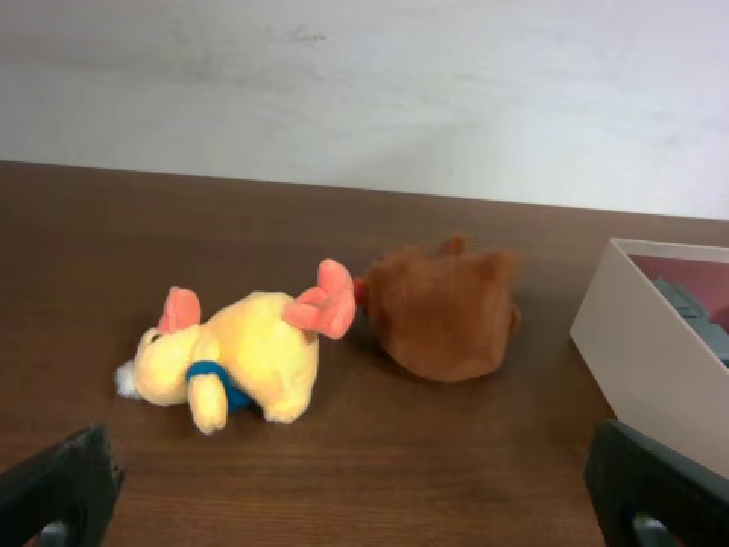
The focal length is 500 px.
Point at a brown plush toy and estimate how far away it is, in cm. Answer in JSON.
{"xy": [435, 295], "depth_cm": 32.8}
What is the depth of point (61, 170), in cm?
59.6
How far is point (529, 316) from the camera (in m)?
0.433
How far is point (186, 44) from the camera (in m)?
0.546
